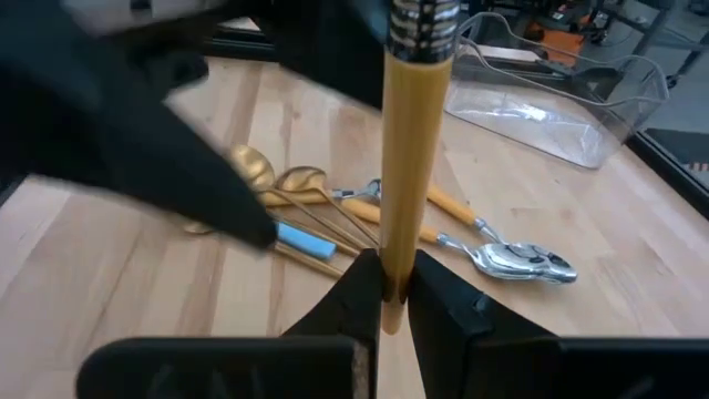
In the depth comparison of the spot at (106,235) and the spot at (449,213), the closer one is the spot at (106,235).
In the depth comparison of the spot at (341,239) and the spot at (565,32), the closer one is the spot at (341,239).
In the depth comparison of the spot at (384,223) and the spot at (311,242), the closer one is the spot at (384,223).
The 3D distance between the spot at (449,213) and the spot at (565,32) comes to 3095 millimetres.
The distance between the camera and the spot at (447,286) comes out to 78 millimetres.
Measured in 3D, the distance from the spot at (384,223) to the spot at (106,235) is 295 millimetres.
